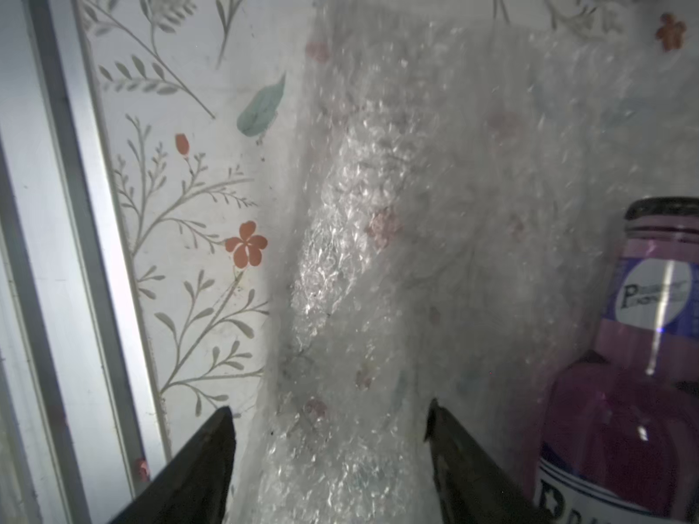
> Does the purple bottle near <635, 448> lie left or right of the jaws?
Right, no doubt.
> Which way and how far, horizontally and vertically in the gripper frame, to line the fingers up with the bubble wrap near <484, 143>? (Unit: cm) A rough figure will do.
In the gripper frame, pointing the fingers straight at the bubble wrap near <484, 143> calls for a shift of 7 cm to the right and 7 cm up.
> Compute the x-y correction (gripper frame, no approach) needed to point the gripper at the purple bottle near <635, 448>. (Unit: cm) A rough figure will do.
It's 11 cm to the right and 2 cm down in the gripper's frame.
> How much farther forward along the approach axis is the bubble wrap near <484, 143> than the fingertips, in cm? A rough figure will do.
Something like 9 cm.
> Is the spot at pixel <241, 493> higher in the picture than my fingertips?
No.
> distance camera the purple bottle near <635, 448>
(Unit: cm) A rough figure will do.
11 cm, roughly.
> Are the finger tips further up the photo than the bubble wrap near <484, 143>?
No.
